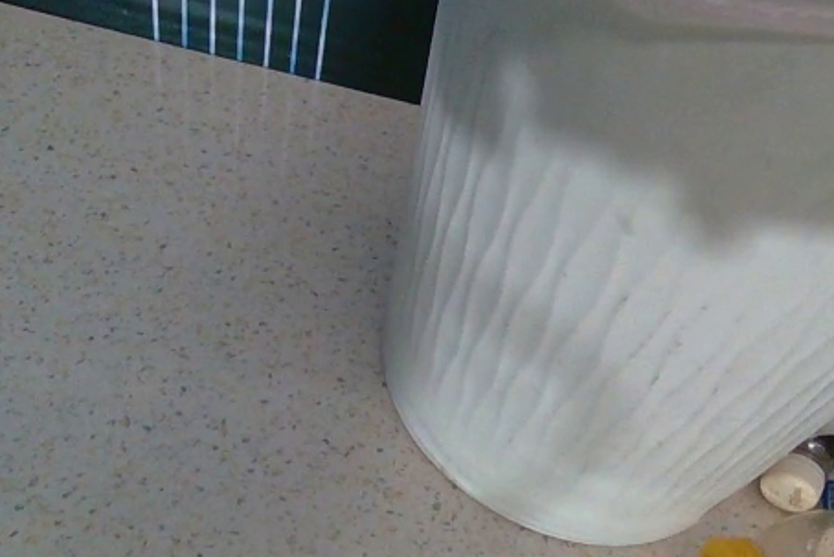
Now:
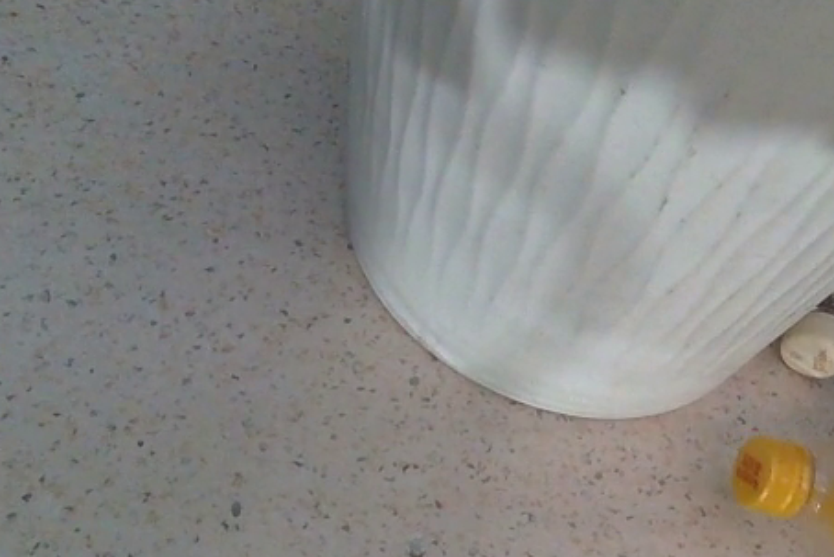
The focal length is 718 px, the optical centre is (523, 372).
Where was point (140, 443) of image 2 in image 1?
[199, 556]
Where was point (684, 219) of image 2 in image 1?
[672, 391]
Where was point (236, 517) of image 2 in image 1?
out of view
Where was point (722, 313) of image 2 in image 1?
[705, 461]
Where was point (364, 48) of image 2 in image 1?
[416, 236]
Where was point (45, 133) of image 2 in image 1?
[132, 278]
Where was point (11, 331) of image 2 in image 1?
[96, 452]
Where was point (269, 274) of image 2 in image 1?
[314, 407]
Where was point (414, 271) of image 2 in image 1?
[443, 412]
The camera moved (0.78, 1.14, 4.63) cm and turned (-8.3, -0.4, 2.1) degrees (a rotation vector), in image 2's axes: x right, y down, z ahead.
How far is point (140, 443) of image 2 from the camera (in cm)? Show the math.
Match in image 1: (199, 556)
Lens distortion: small
With the camera's turn undone = (199, 556) rotated by (8.3, 0.4, -2.1) degrees = (219, 459)
Disparity in x = 219 − 140 = 79 px
Pixels from centre = 219 − 523 = -304 px
Depth = (focal length × move right − pixels from centre × move ahead) / disparity = (718 × 0.78 − (-304) × 4.63) / 79 = (560.04 − (-1407.52)) / 79 = 1967.56 / 79 = 24.9 cm
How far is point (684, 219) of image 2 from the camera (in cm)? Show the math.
Match in image 1: (672, 391)
Lens distortion: small
With the camera's turn undone = (672, 391) rotated by (8.3, 0.4, -2.1) degrees = (677, 281)
Disparity in y = 281 − 219 = 62 px
Pixels from centre = 281 − 372 = -91 px
Depth = (focal length × move down − pixels from centre × move ahead) / disparity = (718 × 1.14 − (-91) × 4.63) / 62 = (818.52 − (-421.33)) / 62 = 1239.85 / 62 = 20.0 cm
